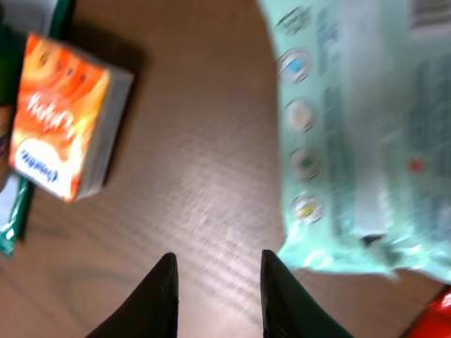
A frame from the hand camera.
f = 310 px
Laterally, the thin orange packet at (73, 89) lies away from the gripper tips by 7 cm left.
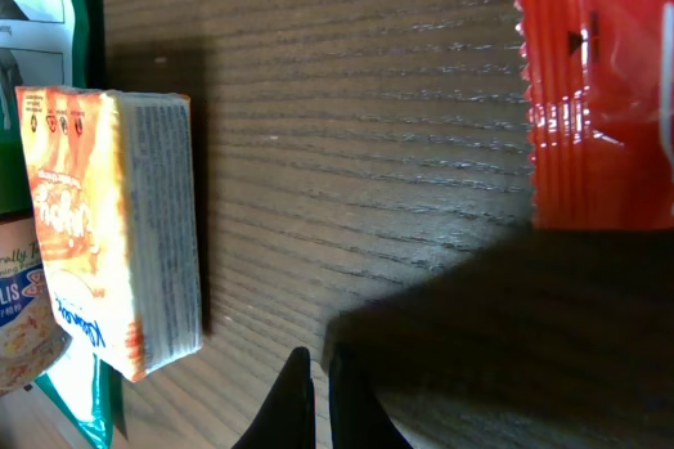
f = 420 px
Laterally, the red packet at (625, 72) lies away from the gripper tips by 4 cm right.
